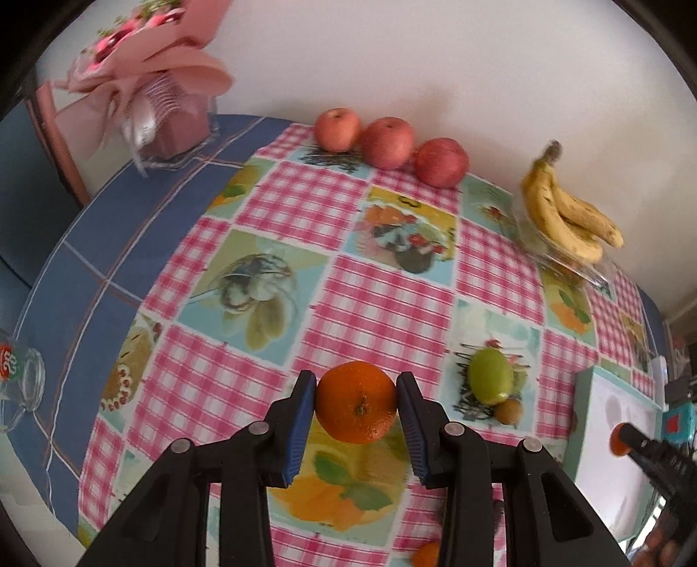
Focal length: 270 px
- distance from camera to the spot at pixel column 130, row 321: 7.9 inches
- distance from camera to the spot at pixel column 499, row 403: 7.9 inches
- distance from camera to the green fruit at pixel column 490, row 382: 7.5 inches
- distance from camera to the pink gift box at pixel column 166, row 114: 7.8 inches
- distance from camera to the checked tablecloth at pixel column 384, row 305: 9.6 inches
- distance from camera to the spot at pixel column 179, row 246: 9.6 inches
